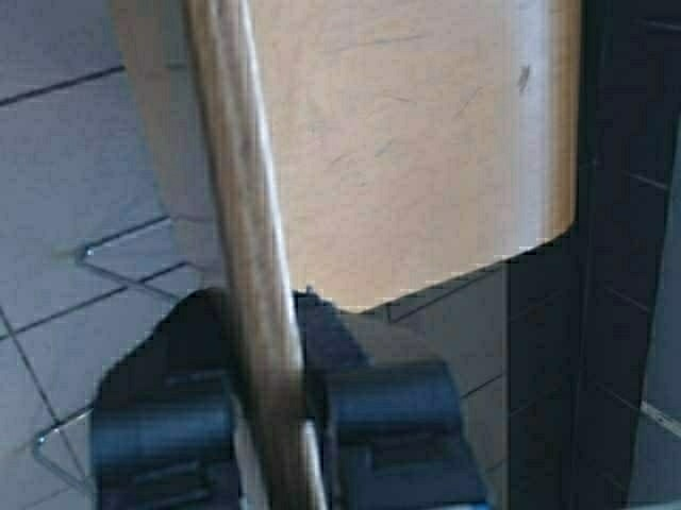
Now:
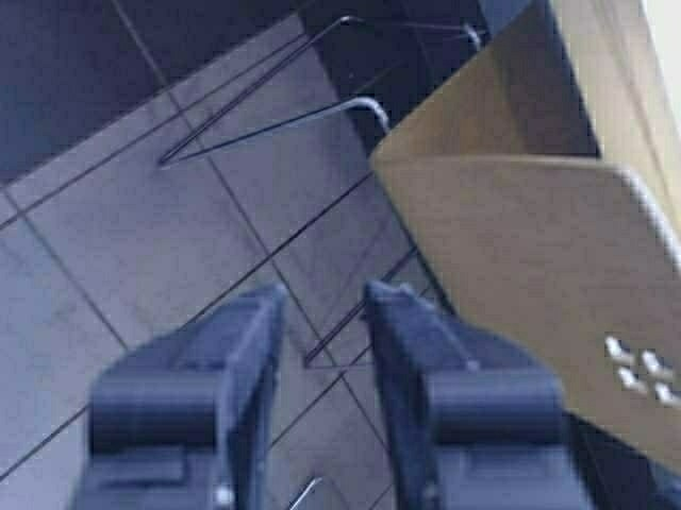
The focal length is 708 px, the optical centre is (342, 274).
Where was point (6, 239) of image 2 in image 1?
out of view
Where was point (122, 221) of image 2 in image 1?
out of view
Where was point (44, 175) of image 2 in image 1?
out of view
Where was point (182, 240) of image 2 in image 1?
out of view
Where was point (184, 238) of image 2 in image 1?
out of view
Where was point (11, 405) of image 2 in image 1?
out of view
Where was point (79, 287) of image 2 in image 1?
out of view
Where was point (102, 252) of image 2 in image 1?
out of view
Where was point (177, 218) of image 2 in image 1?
out of view
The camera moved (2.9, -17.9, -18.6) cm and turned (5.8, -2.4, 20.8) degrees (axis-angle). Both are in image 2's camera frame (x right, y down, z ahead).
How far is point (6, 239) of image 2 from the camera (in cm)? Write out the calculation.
Match in image 1: out of view, so can't triangulate
Depth by eye ~ 100.0 cm
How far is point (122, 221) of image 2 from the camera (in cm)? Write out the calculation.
Match in image 1: out of view, so can't triangulate
Depth by eye ~ 109.5 cm
